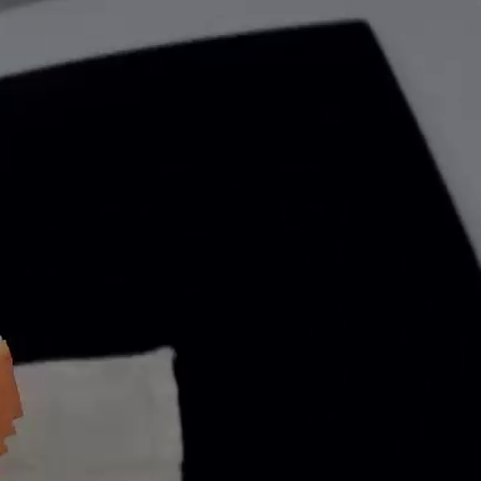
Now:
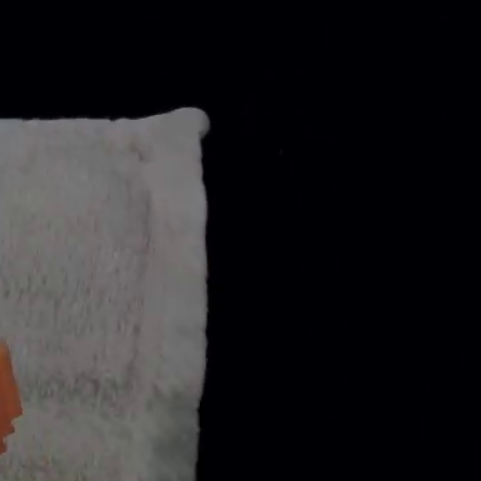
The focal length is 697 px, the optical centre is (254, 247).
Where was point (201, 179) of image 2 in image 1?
[173, 377]
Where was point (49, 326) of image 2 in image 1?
[111, 444]
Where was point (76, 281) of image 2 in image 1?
[121, 425]
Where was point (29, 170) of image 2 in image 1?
[90, 380]
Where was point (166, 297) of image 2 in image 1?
[161, 426]
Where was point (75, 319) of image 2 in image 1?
[123, 440]
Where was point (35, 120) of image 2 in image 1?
[89, 356]
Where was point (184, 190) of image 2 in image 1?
[163, 381]
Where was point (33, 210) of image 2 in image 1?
[96, 397]
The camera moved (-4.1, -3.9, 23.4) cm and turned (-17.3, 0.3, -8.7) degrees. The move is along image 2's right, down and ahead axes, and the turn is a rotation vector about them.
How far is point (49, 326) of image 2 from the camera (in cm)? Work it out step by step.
Same point in image 1: (111, 444)
Lens distortion: too large to triangulate
Depth: about 17.9 cm
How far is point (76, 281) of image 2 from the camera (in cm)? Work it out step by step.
Same point in image 1: (121, 425)
Lens distortion: too large to triangulate
Depth: about 18.5 cm
